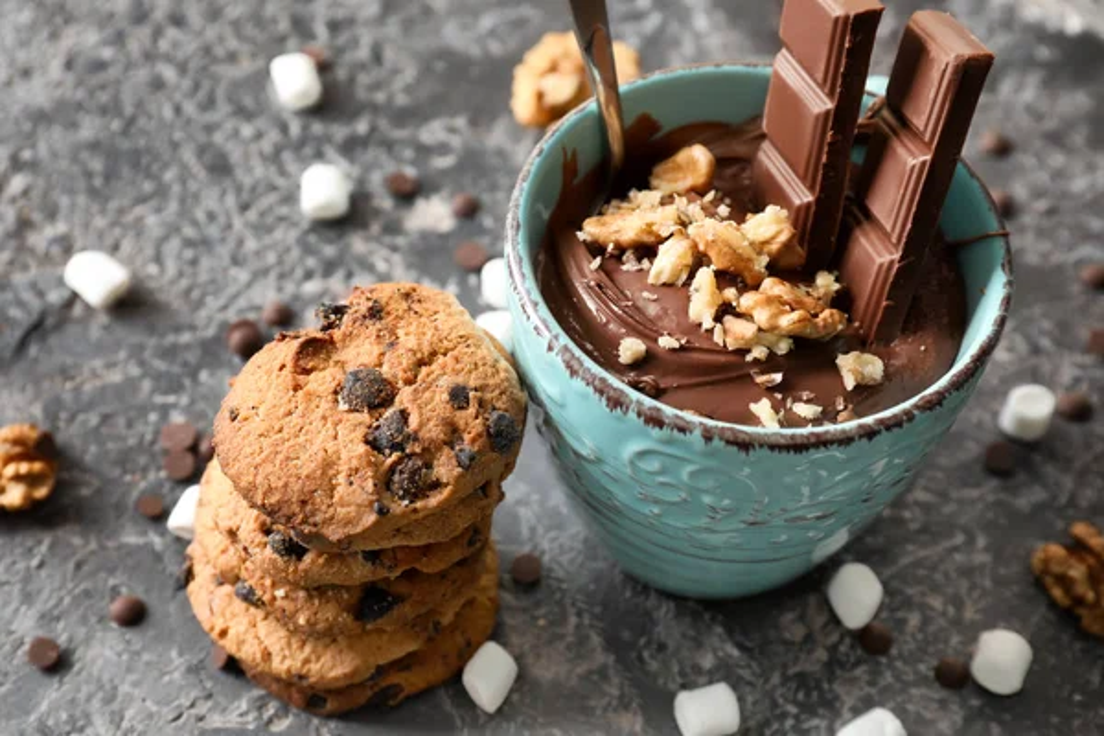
Hey, which is nearer the camera, the mini marshmallow near 490,676 or the chocolate bar piece near 909,166? chocolate bar piece
what depth is the chopped walnut piece near 560,78 at
[cm] 48.4
How far would I have to move to get from the chocolate bar piece near 909,166 to the mug rim near 701,424 in a straight line? [cm] 6.0
How far does the camera sit from the chocolate chip cookie near 313,563? [cm] 36.7
